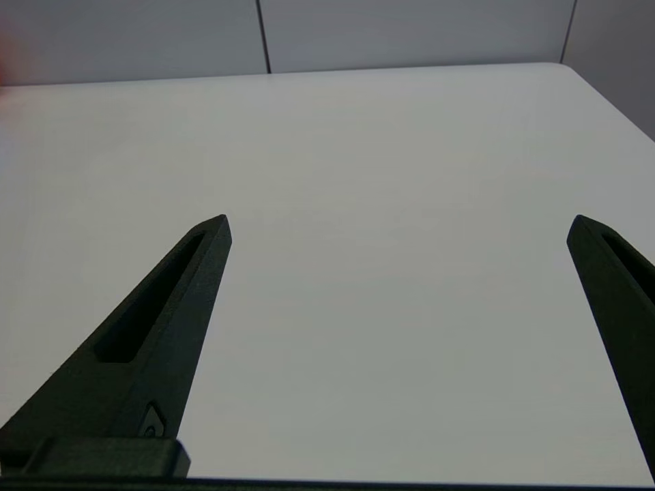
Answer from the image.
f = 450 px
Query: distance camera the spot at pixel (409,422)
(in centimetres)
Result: I'd estimate 22.8 cm.
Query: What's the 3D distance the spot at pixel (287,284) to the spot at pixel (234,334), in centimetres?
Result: Just about 5.4 cm.
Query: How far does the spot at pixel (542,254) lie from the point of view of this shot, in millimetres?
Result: Approximately 323 mm.
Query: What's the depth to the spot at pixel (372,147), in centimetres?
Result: Maybe 45.5 cm.
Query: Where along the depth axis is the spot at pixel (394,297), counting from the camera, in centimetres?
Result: It's about 29.6 cm away.
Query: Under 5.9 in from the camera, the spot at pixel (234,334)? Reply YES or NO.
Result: NO
